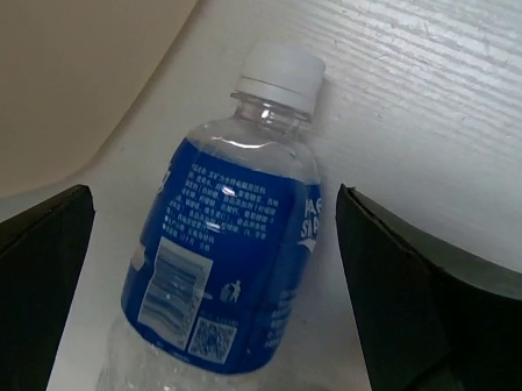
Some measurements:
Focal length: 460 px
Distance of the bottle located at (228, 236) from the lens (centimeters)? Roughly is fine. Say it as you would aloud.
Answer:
Fifteen centimetres.
